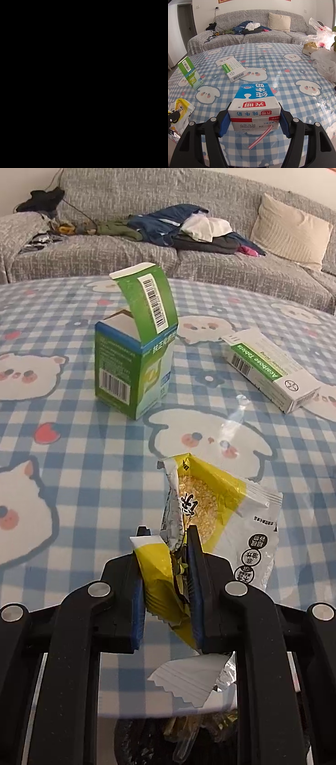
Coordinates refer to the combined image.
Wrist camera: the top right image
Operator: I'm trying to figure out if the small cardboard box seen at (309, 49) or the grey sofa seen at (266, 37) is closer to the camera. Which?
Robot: The small cardboard box.
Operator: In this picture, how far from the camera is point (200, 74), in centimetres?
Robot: I'd estimate 30.3 centimetres.
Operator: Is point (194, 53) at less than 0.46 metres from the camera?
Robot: no
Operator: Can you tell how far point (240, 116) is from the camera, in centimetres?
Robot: Approximately 8.9 centimetres.
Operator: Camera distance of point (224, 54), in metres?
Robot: About 0.414 metres.
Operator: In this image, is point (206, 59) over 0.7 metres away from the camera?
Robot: no
